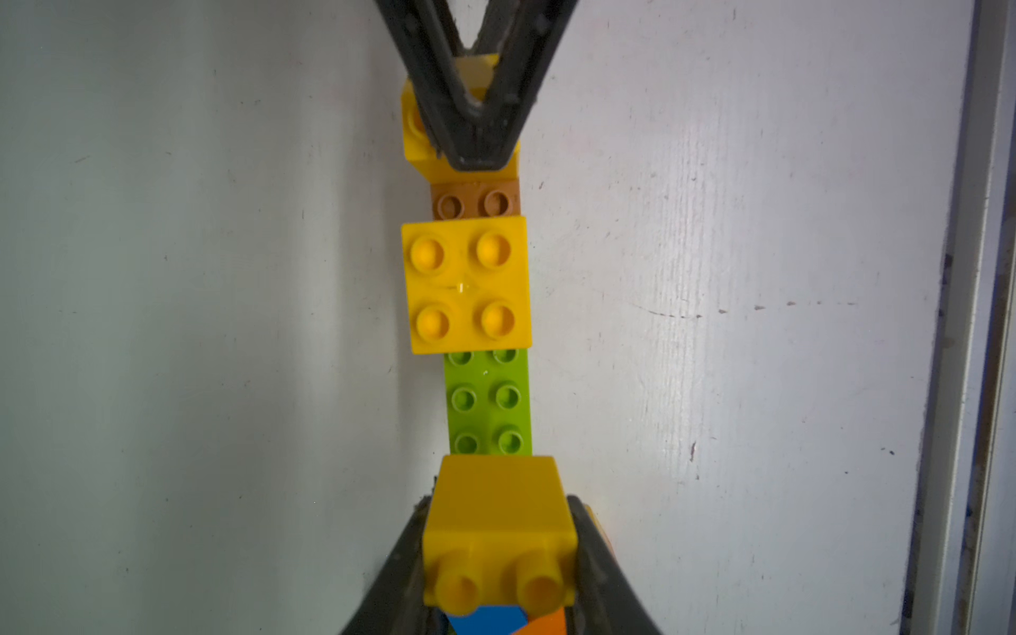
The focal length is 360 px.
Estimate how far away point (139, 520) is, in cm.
20.2
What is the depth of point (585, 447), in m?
0.191
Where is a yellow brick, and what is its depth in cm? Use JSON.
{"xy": [468, 285], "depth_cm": 9.9}
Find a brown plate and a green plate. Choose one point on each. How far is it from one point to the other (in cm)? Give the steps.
Brown plate: pixel (476, 200), depth ≈ 10.8 cm
Green plate: pixel (490, 404), depth ≈ 11.4 cm
Gap across the image ≈ 6.0 cm
Depth gap = 11.4 − 10.8 = 0.6 cm
Straight-line distance = √(gap across the image² + depth gap²) = √(6.0² + 0.6²) = 6.0 cm
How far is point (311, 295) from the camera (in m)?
0.190
